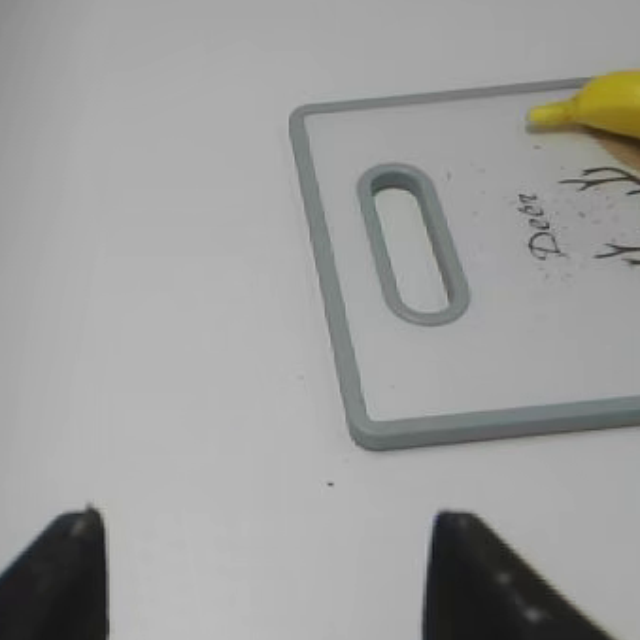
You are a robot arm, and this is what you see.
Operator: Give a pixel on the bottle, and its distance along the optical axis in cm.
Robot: Bottle not visible
